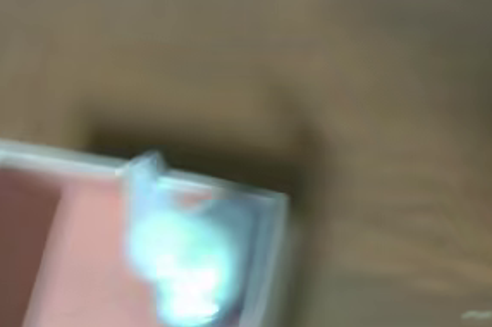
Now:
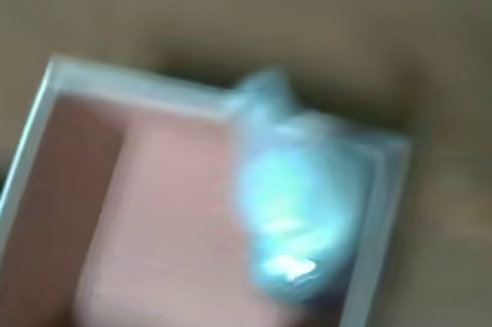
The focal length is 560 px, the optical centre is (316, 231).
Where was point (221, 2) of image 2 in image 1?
[143, 79]
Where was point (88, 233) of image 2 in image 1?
[28, 286]
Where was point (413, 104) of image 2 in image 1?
[309, 159]
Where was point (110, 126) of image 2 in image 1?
[45, 191]
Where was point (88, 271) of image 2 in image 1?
[29, 320]
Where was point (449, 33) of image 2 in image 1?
[338, 99]
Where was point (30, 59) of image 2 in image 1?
out of view
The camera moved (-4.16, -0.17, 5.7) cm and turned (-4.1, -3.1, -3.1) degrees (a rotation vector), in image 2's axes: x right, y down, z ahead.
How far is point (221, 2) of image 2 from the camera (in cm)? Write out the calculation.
In image 1: (143, 79)
Lens distortion: small
Corrected for the turn = (143, 79) rotated by (4.1, 3.1, 3.1) degrees = (182, 29)
Shift in x = 182 − 221 = -39 px
Pixels from centre = 182 − 316 = -134 px
Depth = (focal length × move right − pixels from centre × move ahead) / shift = (560 × (-4.16) − (-134) × 5.7) / (-39) = (-2329.6 − (-763.8)) / (-39) = -1565.8 / (-39) = 40.1 cm
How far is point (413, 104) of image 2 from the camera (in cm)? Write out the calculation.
In image 1: (309, 159)
Lens distortion: small
Corrected for the turn = (309, 159) rotated by (4.1, 3.1, 3.1) degrees = (344, 118)
Shift in x = 344 − 413 = -69 px
Pixels from centre = 344 − 316 = 28 px
Depth = (focal length × move right − pixels from centre × move ahead) / shift = (560 × (-4.16) − 28 × 5.7) / (-69) = (-2329.6 − 159.6) / (-69) = -2489.2 / (-69) = 36.1 cm
